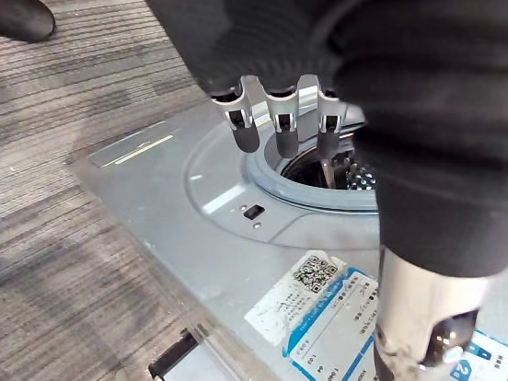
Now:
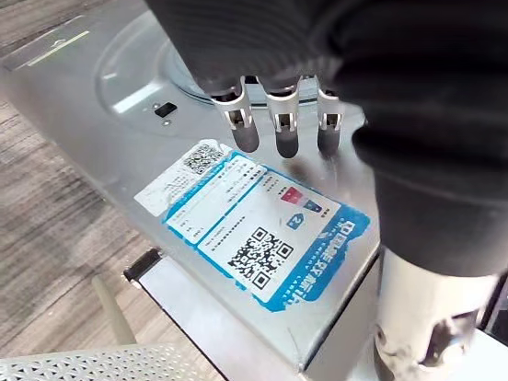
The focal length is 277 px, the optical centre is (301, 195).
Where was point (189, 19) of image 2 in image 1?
on the gripper
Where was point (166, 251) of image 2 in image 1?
out of view
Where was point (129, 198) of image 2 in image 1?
[238, 317]
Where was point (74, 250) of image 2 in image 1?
[106, 339]
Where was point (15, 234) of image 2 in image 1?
[55, 320]
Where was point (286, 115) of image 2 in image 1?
hidden
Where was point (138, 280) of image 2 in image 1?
[163, 377]
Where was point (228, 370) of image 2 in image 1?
out of view
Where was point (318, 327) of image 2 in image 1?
out of view
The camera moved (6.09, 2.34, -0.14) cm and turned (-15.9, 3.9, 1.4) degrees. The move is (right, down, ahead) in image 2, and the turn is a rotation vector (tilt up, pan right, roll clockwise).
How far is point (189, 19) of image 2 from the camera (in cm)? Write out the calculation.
Same point in image 1: it moves with the camera, so can't triangulate
Depth by eye: about 6.2 cm
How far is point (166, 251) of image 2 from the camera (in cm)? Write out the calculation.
Same point in image 1: out of view, so can't triangulate
Depth by eye: about 14.4 cm
